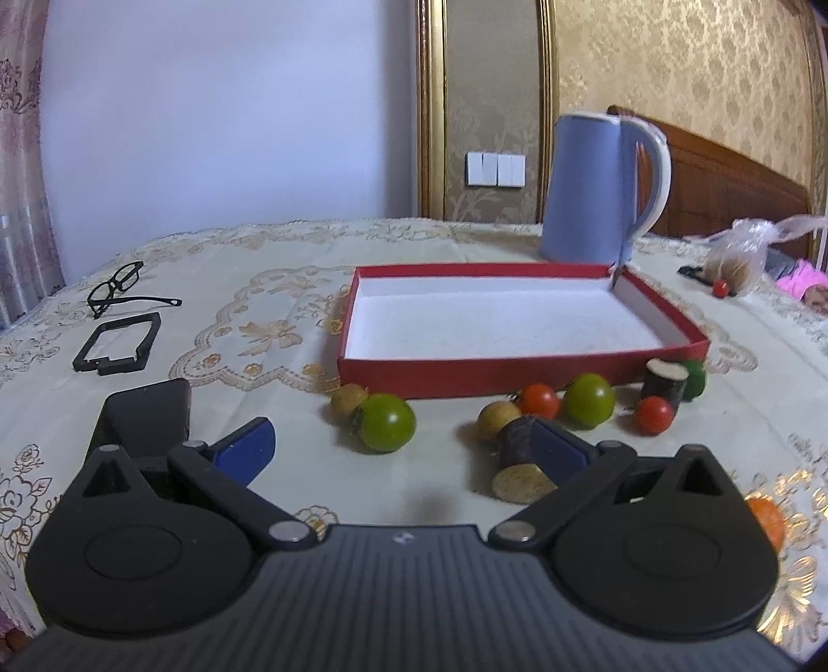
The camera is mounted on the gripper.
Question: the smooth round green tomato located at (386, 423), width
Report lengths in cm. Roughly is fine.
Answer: 3cm

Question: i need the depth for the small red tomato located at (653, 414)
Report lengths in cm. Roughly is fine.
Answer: 21cm

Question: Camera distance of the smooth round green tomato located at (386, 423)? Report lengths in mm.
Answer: 213mm

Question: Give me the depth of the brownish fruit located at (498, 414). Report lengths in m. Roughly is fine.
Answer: 0.22m

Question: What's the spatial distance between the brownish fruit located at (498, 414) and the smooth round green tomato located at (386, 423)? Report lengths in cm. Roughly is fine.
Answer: 7cm

